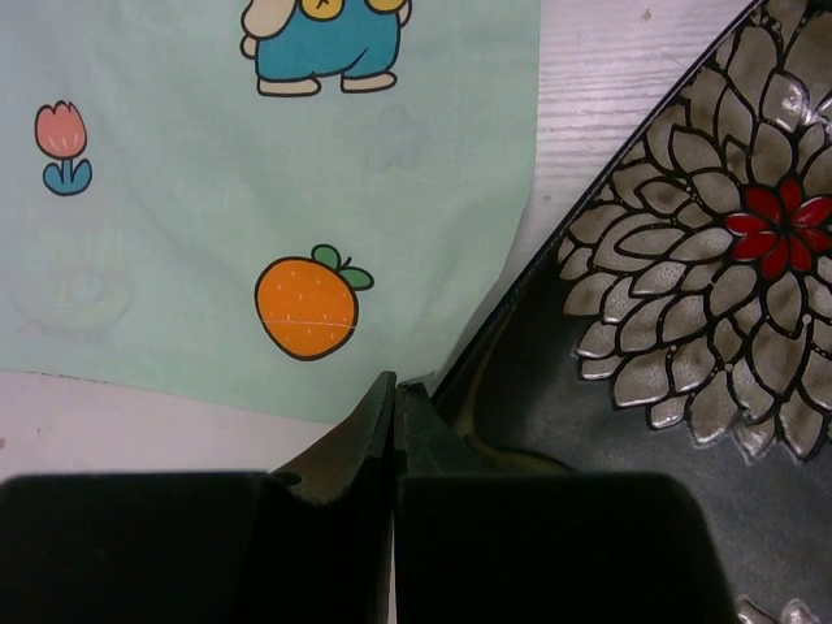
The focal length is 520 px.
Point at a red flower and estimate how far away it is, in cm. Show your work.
Position in the image: (778, 230)
Opposite edges: (773, 191), (793, 269)
Span in pixels = sqrt((793 - 773)^2 + (269 - 191)^2) = 81 px
True span ≈ 2.4 cm
Distance from the camera = focal length * true span / span in pixels = 520 * 2.4 / 81 = 15.4 cm
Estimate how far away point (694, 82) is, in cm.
13.6
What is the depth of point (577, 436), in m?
0.169
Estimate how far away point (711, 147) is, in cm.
14.6
